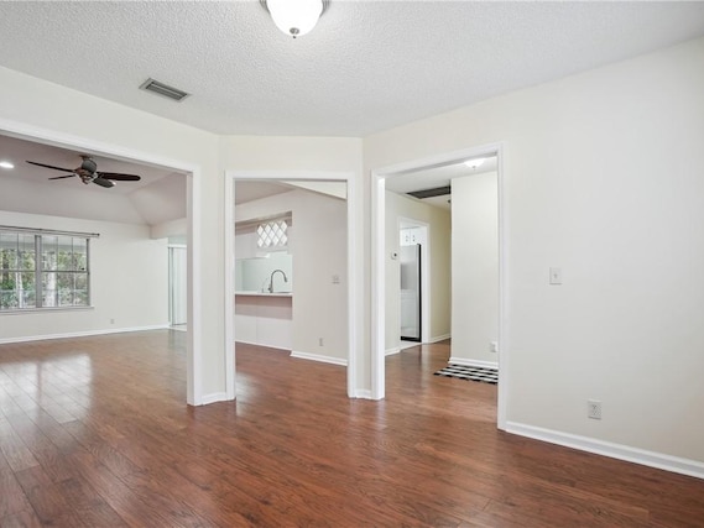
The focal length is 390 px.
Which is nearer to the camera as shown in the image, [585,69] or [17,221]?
[585,69]

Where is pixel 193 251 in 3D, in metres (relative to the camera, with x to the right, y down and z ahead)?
(-1.48, -0.12, 3.54)

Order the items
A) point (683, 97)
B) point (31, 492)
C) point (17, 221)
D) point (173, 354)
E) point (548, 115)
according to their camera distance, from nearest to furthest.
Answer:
1. point (31, 492)
2. point (683, 97)
3. point (548, 115)
4. point (173, 354)
5. point (17, 221)

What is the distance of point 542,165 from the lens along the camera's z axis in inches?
114

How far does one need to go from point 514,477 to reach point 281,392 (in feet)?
7.73

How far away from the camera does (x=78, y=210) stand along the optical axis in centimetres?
768

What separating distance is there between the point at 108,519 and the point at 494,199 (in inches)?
195

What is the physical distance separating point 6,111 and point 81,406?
2558mm

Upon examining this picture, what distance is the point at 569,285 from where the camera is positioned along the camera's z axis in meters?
2.78

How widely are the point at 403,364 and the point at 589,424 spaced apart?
2867 mm

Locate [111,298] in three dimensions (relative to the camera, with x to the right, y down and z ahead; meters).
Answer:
(-5.40, 0.78, 8.45)

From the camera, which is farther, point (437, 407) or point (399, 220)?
point (399, 220)

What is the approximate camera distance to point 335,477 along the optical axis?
2.26 m

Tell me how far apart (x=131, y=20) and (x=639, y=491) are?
149 inches

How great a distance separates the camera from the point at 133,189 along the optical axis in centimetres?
720

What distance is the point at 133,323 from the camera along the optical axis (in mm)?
8779

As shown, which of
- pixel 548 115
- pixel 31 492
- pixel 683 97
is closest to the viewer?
pixel 31 492

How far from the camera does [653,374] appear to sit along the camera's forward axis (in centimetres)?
249

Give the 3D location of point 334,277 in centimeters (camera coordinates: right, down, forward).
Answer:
(-25, 19, 542)

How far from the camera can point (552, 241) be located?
285 cm

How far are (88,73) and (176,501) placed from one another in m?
2.76

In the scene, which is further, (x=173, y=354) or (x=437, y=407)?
(x=173, y=354)

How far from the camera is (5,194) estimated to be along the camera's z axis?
21.5 feet
